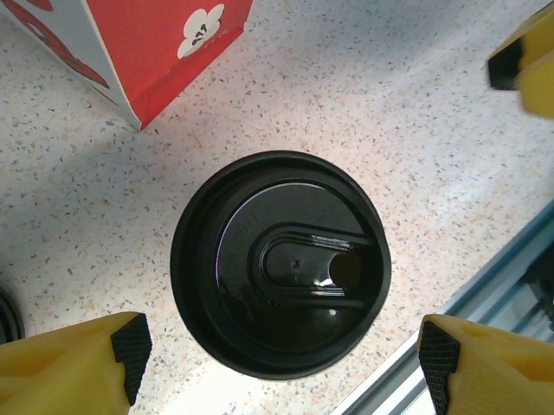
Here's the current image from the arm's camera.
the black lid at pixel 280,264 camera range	12.0 centimeters
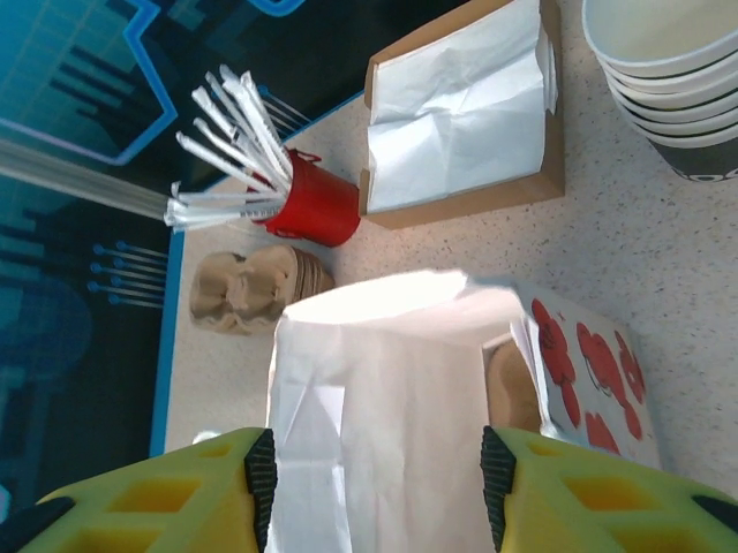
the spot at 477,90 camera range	44.0 centimeters
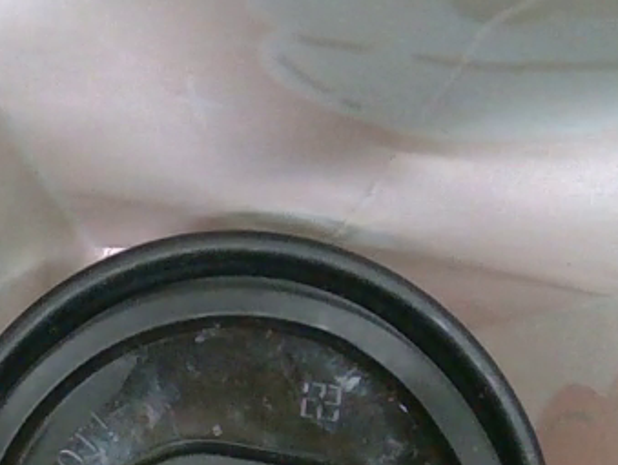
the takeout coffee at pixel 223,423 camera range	8.0 centimeters
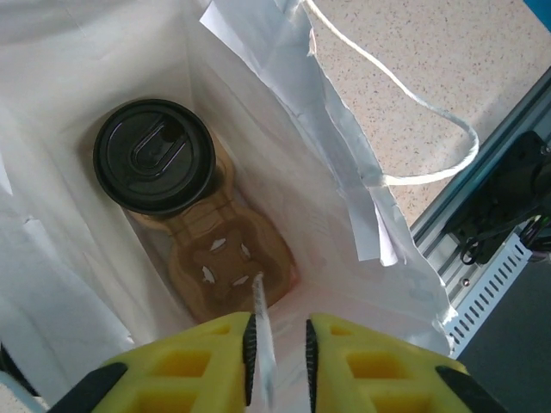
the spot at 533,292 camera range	44.3 centimeters
